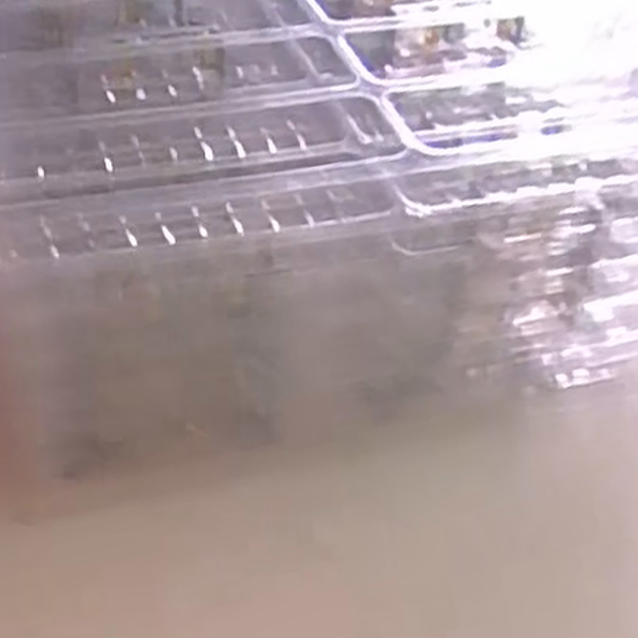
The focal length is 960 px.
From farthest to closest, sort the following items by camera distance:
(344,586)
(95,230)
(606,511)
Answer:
(606,511) → (344,586) → (95,230)

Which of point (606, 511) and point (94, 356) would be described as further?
point (606, 511)

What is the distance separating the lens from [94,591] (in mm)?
403

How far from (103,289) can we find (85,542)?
125 millimetres

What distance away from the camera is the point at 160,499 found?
1.435 ft

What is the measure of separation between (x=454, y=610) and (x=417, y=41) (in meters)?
0.273

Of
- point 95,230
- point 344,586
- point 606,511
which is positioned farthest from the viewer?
point 606,511

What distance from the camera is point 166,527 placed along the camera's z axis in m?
0.425

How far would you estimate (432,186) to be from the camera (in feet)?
1.366

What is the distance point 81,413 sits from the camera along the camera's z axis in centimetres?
41.6

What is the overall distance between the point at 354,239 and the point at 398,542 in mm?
139

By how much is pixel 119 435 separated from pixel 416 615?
15.3 centimetres

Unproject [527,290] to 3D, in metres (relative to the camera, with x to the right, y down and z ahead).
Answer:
(0.097, -0.012, 0.462)

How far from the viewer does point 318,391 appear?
43.6cm

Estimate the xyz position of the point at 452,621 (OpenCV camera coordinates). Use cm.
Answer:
(5.6, 12.7, 39.7)

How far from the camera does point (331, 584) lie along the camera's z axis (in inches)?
16.26

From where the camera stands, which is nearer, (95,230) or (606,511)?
(95,230)

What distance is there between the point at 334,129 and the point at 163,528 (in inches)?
7.71

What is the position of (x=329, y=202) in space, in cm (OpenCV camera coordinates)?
(0.4, -4.7, 39.9)

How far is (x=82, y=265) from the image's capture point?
1.178 feet

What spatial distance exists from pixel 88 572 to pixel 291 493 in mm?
99

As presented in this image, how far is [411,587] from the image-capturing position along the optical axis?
0.408 m
